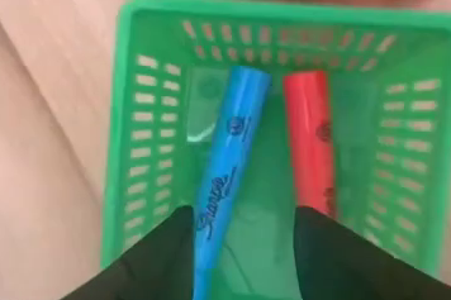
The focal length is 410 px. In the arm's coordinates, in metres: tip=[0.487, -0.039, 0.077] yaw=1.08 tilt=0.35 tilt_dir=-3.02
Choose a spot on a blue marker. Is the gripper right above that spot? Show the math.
Blue marker: pixel (223, 171)
Where the gripper would land: (267, 180)
Error right in the image ≈ -0.018 m
Error up in the image ≈ 0.006 m
Image right, in the arm's axes = (cos(yaw), sin(yaw)) = (cos(1.08), sin(1.08)) = (0.471, 0.882)
Image up, in the arm's axes = (-sin(yaw), cos(yaw)) = (-0.882, 0.471)
Move = error right × image right + error up × image up = -0.018 × (0.471, 0.882) + 0.006 × (-0.882, 0.471) = (-0.014, -0.013) m
Target = tip + move = (0.487, -0.039) + (-0.014, -0.013) = (0.473, -0.052) m
Length of the move = √((-0.014)² + (-0.013)²) = 0.019 m
Lined up (within 0.02 m)? 0.019 < 0.02, so yes
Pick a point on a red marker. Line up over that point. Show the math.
Red marker: pixel (309, 139)
Where the gripper would land: (267, 180)
Error right in the image ≈ 0.019 m
Error up in the image ≈ 0.020 m
Image right, in the arm's axes = (cos(yaw), sin(yaw)) = (cos(1.08), sin(1.08)) = (0.471, 0.882)
Image up, in the arm's axes = (-sin(yaw), cos(yaw)) = (-0.882, 0.471)
Move = error right × image right + error up × image up = 0.019 × (0.471, 0.882) + 0.020 × (-0.882, 0.471) = (-0.009, 0.026) m
Target = tip + move = (0.487, -0.039) + (-0.009, 0.026) = (0.478, -0.013) m
Length of the move = √((-0.009)² + 0.026²) = 0.028 m
Lined up before the move (within 0.02 m)? 0.028 ≥ 0.02, so no
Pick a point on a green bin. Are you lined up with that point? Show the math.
Green bin: pixel (150, 128)
Where the gripper would land: (267, 180)
Error right in the image ≈ -0.045 m
Error up in the image ≈ 0.025 m
Image right, in the arm's axes = (cos(yaw), sin(yaw)) = (cos(1.08), sin(1.08)) = (0.471, 0.882)
Image up, in the arm's axes = (-sin(yaw), cos(yaw)) = (-0.882, 0.471)
Move = error right × image right + error up × image up = -0.045 × (0.471, 0.882) + 0.025 × (-0.882, 0.471) = (-0.043, -0.028) m
Target = tip + move = (0.487, -0.039) + (-0.043, -0.028) = (0.444, -0.067) m
Length of the move = √((-0.043)² + (-0.028)²) = 0.051 m
Lined up (within 0.02 m)? 0.051 ≥ 0.02, so no
